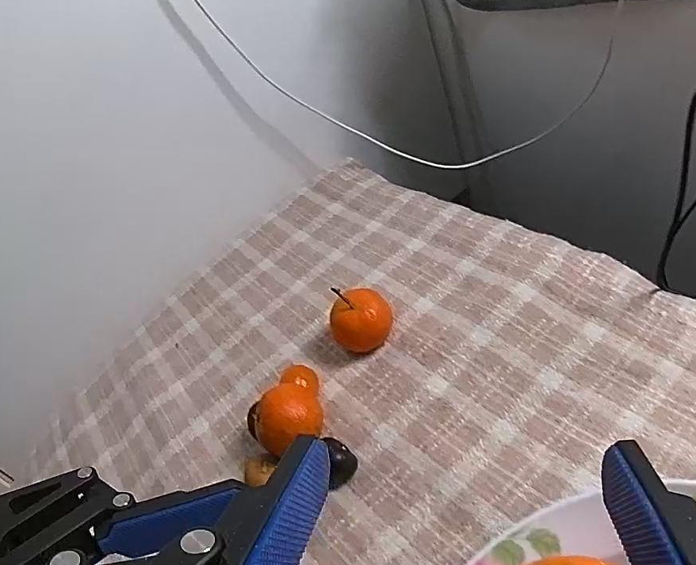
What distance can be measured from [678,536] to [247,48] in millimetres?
425

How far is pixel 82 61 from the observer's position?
11.96 inches

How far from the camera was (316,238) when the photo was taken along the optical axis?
394 millimetres

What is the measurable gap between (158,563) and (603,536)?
15.4 centimetres

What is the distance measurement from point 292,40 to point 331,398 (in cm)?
30.8

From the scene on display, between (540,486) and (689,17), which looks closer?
(540,486)

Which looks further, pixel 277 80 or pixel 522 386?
pixel 277 80

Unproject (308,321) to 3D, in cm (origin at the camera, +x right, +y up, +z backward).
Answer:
(-2.7, -2.6, -32.7)

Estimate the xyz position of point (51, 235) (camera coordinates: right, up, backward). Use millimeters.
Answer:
(-243, 41, -341)

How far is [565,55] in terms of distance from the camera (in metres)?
0.348

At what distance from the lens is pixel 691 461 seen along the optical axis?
16.6cm

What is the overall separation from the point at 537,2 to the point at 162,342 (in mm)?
407

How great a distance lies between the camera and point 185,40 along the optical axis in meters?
0.344

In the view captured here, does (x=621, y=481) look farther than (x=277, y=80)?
No

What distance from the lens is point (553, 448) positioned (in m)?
0.201

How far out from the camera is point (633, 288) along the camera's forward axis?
24.7cm

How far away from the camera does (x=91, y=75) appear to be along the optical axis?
313 millimetres

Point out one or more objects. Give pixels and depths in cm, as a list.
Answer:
- stemmed mandarin (362, 319): 27.5 cm
- flowered plate (499, 557): 15.0 cm
